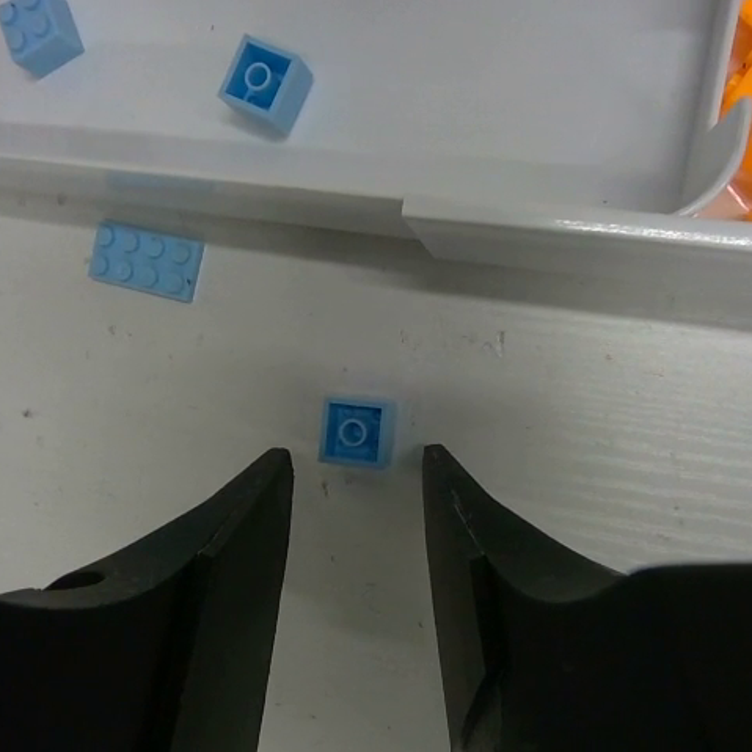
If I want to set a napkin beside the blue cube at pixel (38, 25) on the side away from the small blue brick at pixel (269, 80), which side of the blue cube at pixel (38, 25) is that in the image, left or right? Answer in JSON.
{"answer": "left"}
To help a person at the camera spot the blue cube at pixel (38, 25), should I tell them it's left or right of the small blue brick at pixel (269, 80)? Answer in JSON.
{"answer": "left"}
